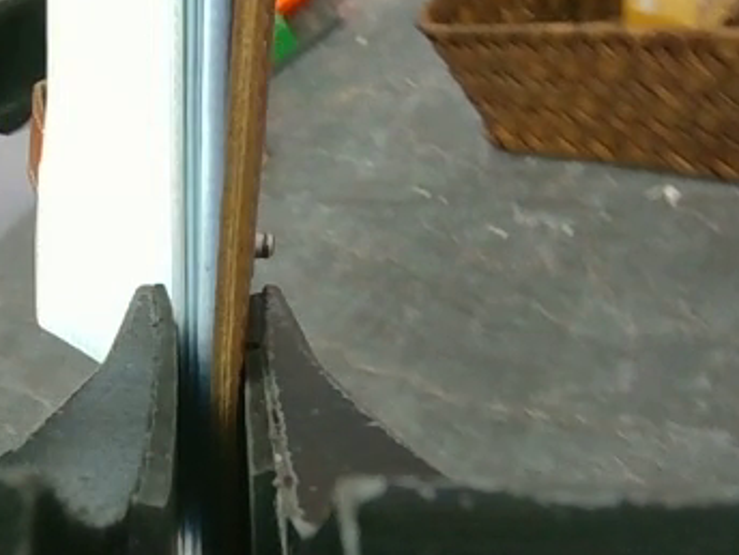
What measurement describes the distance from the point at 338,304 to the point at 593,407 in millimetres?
148

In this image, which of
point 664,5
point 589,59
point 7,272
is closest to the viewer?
point 589,59

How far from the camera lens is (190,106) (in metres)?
0.108

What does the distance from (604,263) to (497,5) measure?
0.148 metres

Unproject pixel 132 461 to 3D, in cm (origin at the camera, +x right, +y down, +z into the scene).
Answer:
(-2.1, 1.6, 8.0)

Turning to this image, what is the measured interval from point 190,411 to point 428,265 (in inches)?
13.59

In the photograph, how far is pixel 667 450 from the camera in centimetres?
32.0

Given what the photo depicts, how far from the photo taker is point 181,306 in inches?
4.45

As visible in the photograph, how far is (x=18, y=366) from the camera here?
587 millimetres

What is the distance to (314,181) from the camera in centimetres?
53.4

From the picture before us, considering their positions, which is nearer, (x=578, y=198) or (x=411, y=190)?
(x=578, y=198)

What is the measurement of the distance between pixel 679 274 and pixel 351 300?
0.498 ft

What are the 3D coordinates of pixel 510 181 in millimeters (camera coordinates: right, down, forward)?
(63, -45, 442)

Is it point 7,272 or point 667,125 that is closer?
point 667,125

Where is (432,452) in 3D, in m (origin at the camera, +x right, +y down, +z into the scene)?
(0.022, 0.066, 0.367)

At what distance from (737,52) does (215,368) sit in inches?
10.10

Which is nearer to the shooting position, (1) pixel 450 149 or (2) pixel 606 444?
(2) pixel 606 444

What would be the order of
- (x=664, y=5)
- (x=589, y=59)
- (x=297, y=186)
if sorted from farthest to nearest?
(x=297, y=186)
(x=664, y=5)
(x=589, y=59)

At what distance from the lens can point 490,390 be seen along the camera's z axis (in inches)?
14.63

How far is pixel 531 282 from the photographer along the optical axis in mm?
396

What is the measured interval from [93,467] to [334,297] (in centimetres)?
37.9

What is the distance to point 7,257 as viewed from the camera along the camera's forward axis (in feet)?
2.323

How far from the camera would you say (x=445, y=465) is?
0.360 m
